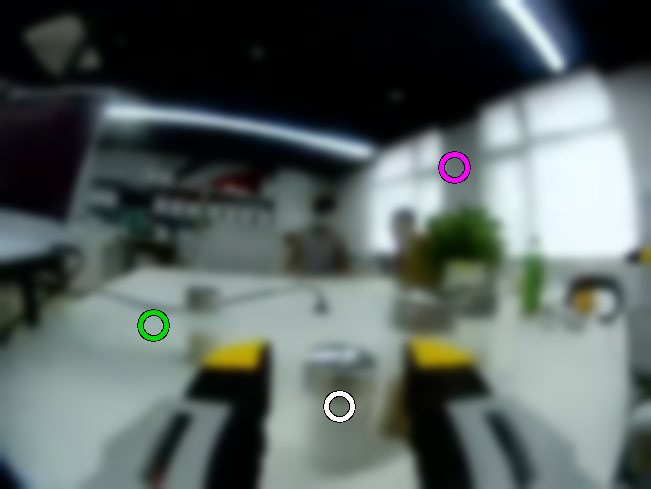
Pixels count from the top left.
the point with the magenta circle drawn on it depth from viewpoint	9 ft
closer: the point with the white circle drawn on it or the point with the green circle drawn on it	the point with the white circle drawn on it
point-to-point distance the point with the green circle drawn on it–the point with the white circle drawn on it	1 ft
